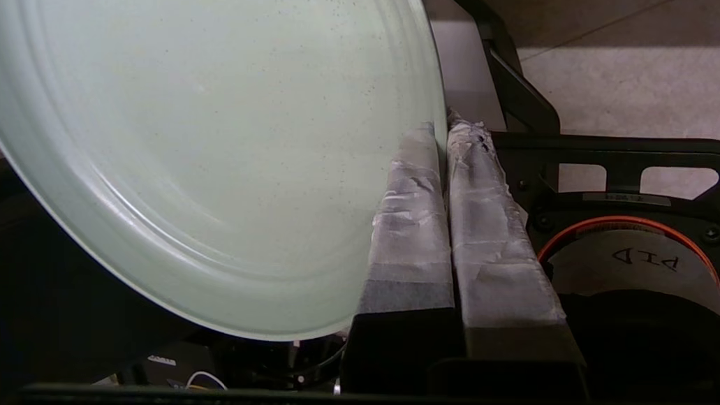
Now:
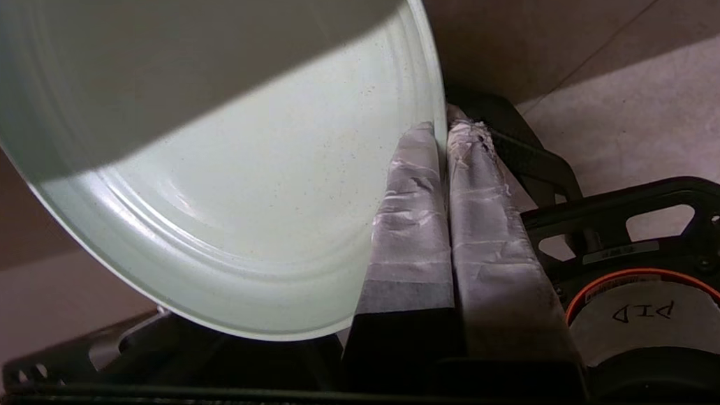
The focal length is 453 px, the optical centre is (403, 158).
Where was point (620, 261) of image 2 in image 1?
[625, 206]
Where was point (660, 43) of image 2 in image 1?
[679, 35]
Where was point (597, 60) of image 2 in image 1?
[613, 31]
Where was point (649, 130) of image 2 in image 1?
[631, 119]
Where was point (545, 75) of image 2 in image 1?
[557, 27]
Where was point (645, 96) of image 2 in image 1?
[642, 84]
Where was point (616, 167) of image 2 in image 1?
hidden
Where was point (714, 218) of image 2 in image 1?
out of view
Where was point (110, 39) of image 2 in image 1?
out of view
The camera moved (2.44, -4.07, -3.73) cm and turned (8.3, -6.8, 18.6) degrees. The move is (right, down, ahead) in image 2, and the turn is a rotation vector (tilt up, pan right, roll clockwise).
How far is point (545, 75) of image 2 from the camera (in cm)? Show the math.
In image 1: (557, 27)
Lens distortion: small
Without the rotation = (557, 27) rotated by (-8.3, 6.8, -18.6) degrees = (571, 40)
Disparity in y = 40 - 75 = -35 px
Pixels from centre = 40 - 158 = -118 px
Depth = (focal length * move down - pixels from centre * move ahead) / disparity = (453 * (-4.07) - (-118) * (-3.73)) / (-35) = (-1843.71 - 440.14) / (-35) = -2283.85 / (-35) = 65.3 cm
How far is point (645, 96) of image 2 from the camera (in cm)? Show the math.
In image 1: (642, 84)
Lens distortion: small
Without the rotation = (642, 84) rotated by (-8.3, 6.8, -18.6) degrees = (679, 62)
Disparity in x = 679 - 645 = 34 px
Pixels from centre = 679 - 403 = 276 px
Depth = (focal length * move right - pixels from centre * move ahead) / disparity = (453 * 2.44 - 276 * (-3.73)) / 34 = (1105.32 - (-1029.48)) / 34 = 2134.8 / 34 = 62.8 cm
